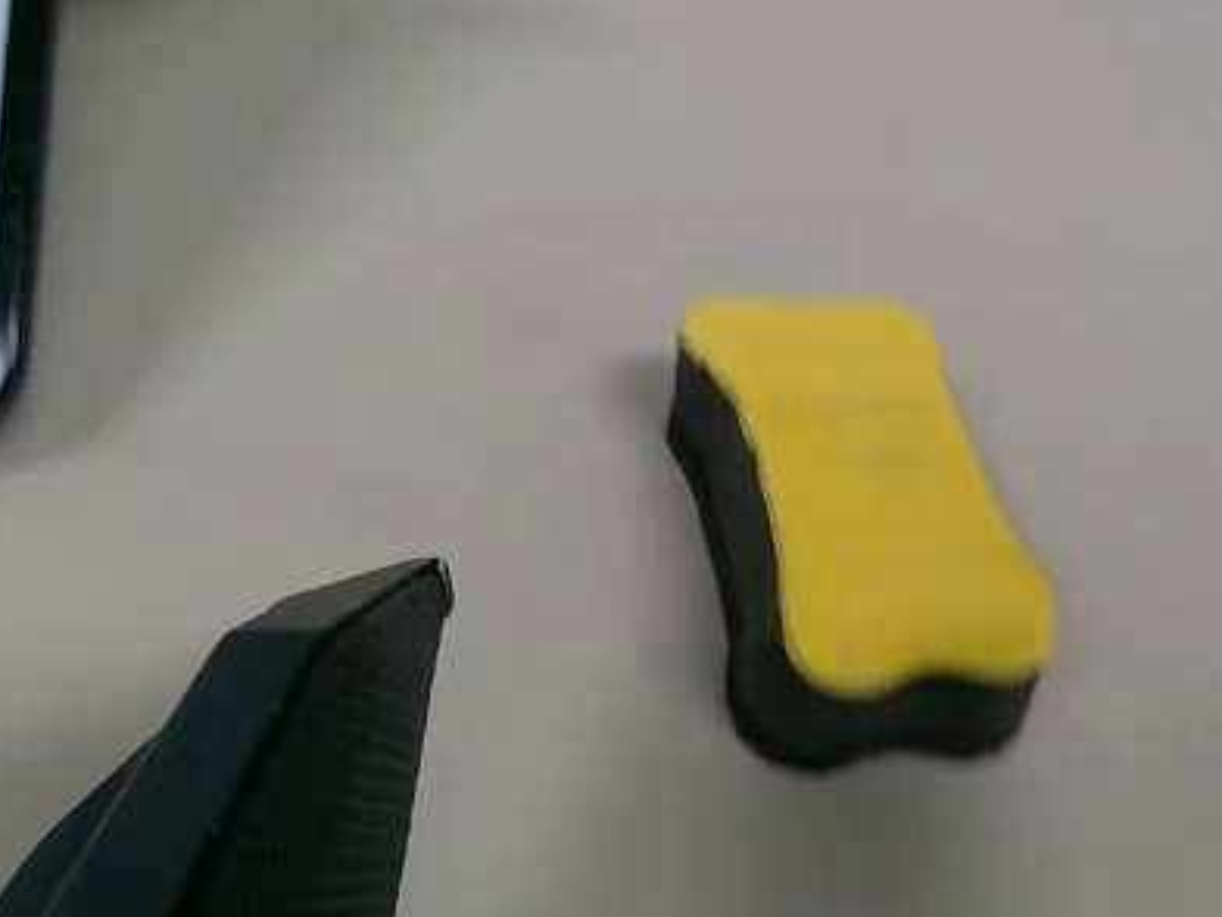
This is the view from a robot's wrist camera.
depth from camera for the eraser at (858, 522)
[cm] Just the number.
14.9
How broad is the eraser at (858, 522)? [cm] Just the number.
3.7
